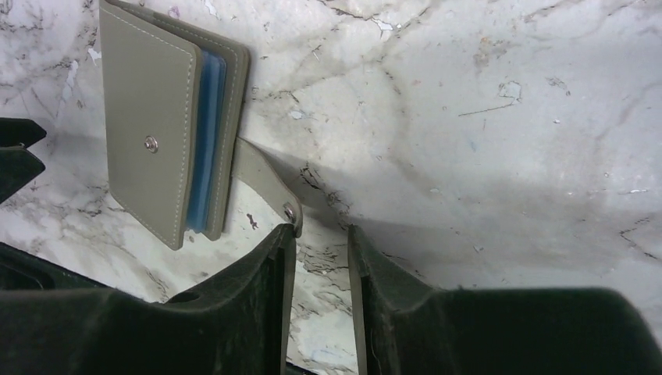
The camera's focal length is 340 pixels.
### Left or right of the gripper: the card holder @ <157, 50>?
left

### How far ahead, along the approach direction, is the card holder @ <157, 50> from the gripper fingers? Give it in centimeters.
roughly 5.0 cm

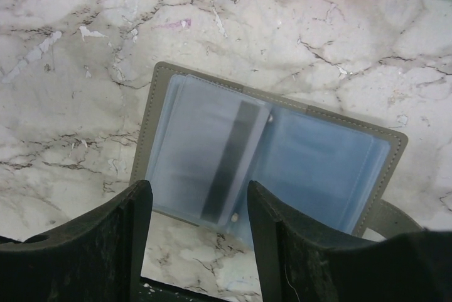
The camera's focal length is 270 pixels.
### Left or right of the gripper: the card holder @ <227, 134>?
right

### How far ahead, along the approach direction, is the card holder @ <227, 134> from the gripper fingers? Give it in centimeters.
roughly 4.2 cm

